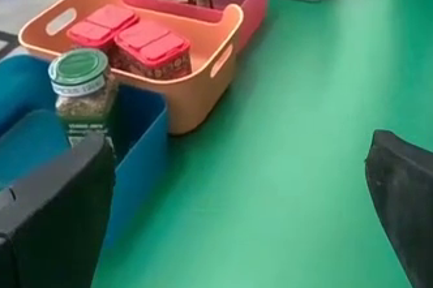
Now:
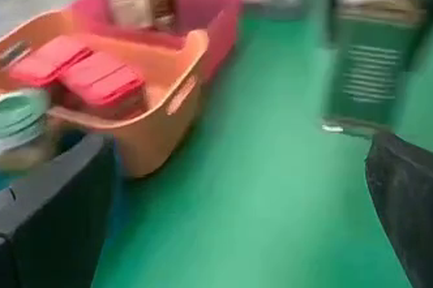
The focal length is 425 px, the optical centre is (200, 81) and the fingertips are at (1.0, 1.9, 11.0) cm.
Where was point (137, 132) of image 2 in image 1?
[183, 91]
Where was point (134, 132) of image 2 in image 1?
[181, 91]
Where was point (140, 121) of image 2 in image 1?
[187, 81]
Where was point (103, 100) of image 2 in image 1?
[155, 61]
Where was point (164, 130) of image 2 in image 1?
[205, 92]
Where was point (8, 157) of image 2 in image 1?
[72, 105]
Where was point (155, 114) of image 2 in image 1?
[200, 75]
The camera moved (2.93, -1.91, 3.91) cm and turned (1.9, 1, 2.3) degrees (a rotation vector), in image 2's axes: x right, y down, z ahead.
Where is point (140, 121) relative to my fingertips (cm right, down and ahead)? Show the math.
In image 1: (187, 81)
Lens distortion: small
Corrected for the turn = (187, 81) rotated by (-1.9, -1, -2.3) degrees = (180, 96)
Shift in x = 180 − 140 = 40 px
Pixels from centre = 180 − 200 = -20 px
Depth = (focal length × move right − pixels from centre × move ahead) ÷ shift = (425 × 2.93 − (-20) × 3.91) ÷ 40 = (1245.25 − (-78.2)) ÷ 40 = 1323.45 ÷ 40 = 33.1 cm
Right of the camera = (x − centre x) × depth ÷ focal length = (140 − 200) × 33.1 ÷ 425 = -4.7 cm
Down from the camera = (y − centre y) × depth ÷ focal length = (121 − 81) × 33.1 ÷ 425 = 3.1 cm
Offset = (right, down, depth) − fingertips = (-4.7, 3.1, 33.1) − (1.0, 1.9, 11.0) = (-5.7, 1.2, 22.1) cm
Would closing now pinch that exact spot? no
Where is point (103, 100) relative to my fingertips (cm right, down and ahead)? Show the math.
In image 1: (155, 61)
Lens distortion: small
Corrected for the turn = (155, 61) rotated by (-1.9, -1, -2.3) degrees = (147, 77)
Shift in x = 147 − 103 = 44 px
Pixels from centre = 147 − 200 = -53 px
Depth = (focal length × move right − pixels from centre × move ahead) ÷ shift = (425 × 2.93 − (-53) × 3.91) ÷ 44 = (1245.25 − (-207.23)) ÷ 44 = 1452.48 ÷ 44 = 33.0 cm
Right of the camera = (x − centre x) × depth ÷ focal length = (103 − 200) × 33.0 ÷ 425 = -7.5 cm
Down from the camera = (y − centre y) × depth ÷ focal length = (100 − 81) × 33.0 ÷ 425 = 1.5 cm
Offset = (right, down, depth) − fingertips = (-7.5, 1.5, 33.0) − (1.0, 1.9, 11.0) = (-8.5, -0.4, 22.0) cm
Would closing now pinch that exact spot? no
